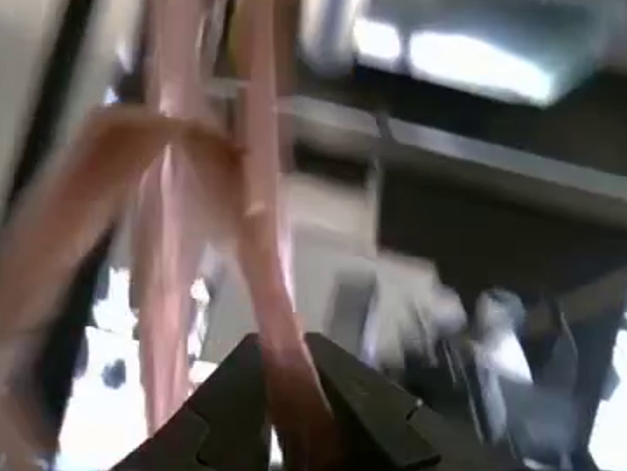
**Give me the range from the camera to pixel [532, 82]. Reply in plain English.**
It's 2.89 m away.

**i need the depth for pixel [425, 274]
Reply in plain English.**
It's about 3.21 m away.

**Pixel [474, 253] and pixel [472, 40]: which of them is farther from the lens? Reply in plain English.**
Pixel [474, 253] is farther.

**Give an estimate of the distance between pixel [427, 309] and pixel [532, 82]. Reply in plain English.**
Around 1.20 m.

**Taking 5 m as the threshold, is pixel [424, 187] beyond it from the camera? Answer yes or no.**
no

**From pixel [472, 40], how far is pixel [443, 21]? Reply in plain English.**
Roughly 0.18 m.

